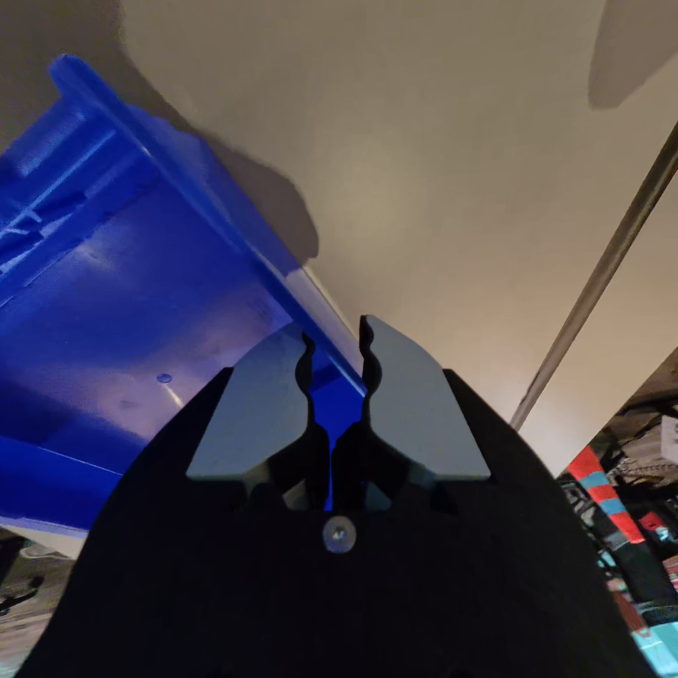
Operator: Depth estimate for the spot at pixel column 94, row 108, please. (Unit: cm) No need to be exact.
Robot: 7 centimeters.
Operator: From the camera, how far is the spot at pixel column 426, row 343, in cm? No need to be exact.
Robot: Close to 25 centimeters.
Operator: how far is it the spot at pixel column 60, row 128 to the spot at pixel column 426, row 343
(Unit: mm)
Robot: Close to 238 millimeters.
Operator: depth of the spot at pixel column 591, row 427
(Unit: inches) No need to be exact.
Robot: 17 inches.
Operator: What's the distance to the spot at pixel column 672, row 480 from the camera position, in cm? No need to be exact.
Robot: 312 centimeters, roughly.
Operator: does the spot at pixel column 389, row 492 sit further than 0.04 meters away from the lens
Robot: yes
